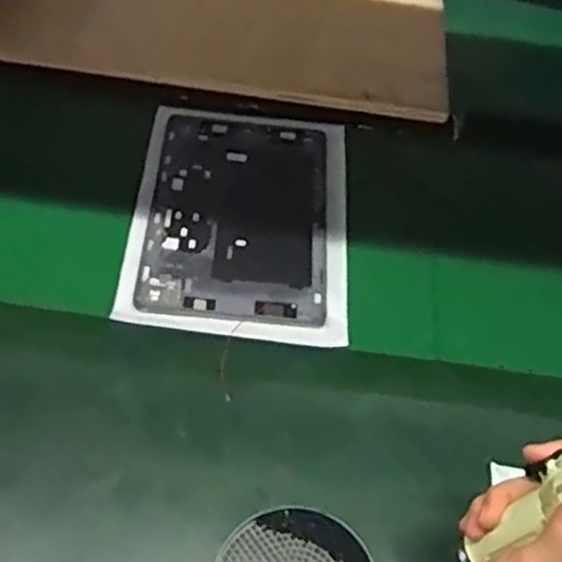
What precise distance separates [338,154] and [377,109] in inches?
2.76

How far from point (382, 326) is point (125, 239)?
0.24 m

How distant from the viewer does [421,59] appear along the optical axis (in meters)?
0.81

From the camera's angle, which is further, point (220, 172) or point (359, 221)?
point (359, 221)

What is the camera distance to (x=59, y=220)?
2.124 ft

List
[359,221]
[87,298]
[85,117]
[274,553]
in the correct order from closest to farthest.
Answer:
[274,553], [87,298], [85,117], [359,221]

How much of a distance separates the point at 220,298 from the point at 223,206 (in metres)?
0.11

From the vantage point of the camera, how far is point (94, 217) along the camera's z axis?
66.1 cm

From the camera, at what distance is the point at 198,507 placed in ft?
1.65

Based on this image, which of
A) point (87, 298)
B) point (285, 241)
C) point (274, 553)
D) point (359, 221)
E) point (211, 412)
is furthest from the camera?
point (359, 221)

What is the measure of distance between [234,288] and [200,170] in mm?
155

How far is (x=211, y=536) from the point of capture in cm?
48.9

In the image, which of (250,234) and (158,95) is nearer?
(250,234)

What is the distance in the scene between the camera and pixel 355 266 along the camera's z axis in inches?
26.27

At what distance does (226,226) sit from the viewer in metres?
0.68

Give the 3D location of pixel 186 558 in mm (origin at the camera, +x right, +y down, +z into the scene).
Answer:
(-65, 192, 480)

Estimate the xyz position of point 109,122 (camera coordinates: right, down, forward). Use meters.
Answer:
(-0.180, -0.165, 0.757)

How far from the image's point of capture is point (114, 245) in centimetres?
64.4

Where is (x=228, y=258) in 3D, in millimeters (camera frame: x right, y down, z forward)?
(-48, -20, 649)

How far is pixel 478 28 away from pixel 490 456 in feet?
1.99

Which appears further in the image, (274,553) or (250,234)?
(250,234)

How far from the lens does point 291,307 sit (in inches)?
24.46

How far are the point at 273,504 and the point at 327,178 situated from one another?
352 millimetres
